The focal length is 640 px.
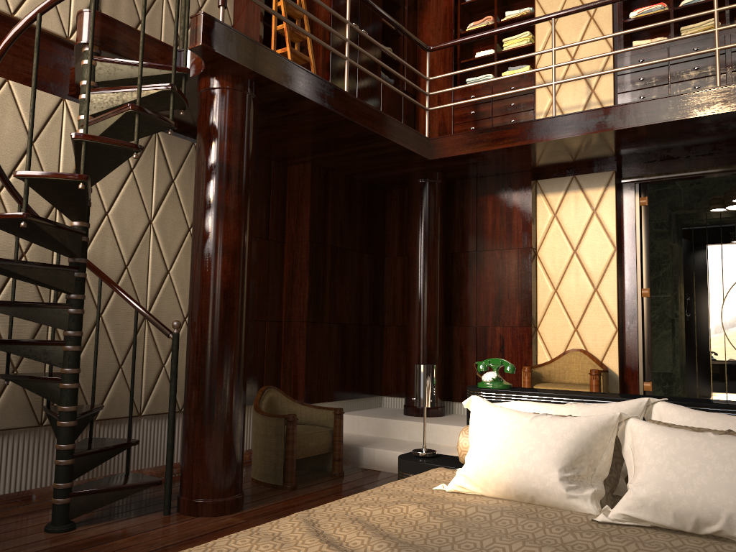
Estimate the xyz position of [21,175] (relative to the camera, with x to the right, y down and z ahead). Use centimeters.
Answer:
(-137, -40, 252)

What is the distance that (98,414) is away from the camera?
3.59 m

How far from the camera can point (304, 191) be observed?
16.0 feet

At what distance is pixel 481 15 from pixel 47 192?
4.49 m

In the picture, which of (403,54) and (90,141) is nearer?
(90,141)

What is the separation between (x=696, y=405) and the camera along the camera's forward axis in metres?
2.29

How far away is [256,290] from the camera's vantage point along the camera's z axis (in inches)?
183

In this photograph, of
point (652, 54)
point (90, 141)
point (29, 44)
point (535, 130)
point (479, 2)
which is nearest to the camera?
point (90, 141)

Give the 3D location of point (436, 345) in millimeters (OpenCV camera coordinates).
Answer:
(535, 541, 4969)

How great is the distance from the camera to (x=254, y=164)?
338 centimetres

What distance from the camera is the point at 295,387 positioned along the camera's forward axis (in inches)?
187

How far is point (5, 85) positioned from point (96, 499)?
6.89ft

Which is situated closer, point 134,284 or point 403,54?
point 134,284

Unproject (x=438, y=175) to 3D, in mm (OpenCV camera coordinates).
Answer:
(560, -801, 5091)

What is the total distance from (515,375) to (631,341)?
0.87 meters

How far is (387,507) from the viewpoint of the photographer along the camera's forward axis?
182cm

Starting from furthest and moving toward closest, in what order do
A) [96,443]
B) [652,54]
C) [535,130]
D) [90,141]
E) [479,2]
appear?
[479,2] → [652,54] → [535,130] → [96,443] → [90,141]

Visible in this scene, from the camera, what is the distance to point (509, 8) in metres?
5.72

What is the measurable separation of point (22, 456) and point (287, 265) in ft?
7.36

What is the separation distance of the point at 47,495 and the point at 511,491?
2547 millimetres

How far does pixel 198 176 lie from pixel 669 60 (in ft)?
9.53

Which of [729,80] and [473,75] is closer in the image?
[729,80]

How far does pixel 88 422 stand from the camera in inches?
121
